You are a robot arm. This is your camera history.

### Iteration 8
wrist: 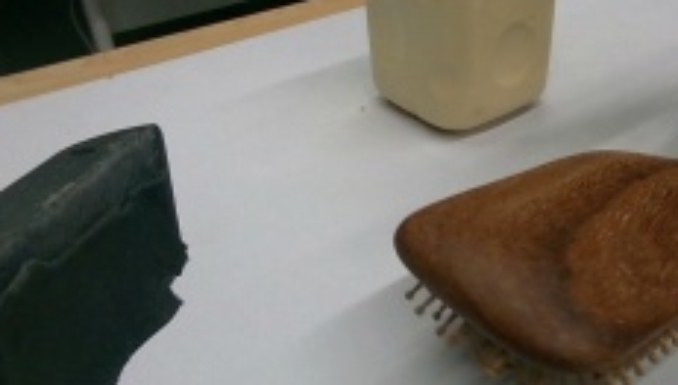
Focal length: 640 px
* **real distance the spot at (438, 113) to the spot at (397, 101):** 1.3 inches
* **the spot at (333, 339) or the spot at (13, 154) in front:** the spot at (333, 339)
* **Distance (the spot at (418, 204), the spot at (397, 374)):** 3.8 inches

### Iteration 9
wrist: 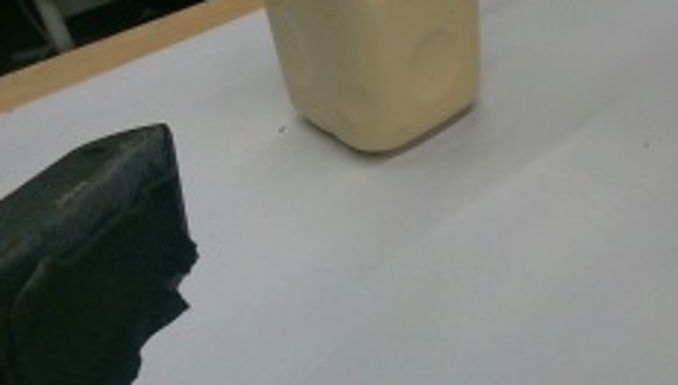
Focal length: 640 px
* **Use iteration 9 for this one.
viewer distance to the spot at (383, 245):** 10.5 inches
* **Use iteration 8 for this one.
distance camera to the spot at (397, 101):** 13.9 inches
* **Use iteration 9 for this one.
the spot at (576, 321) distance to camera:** 8.6 inches
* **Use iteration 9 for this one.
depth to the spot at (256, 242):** 11.1 inches
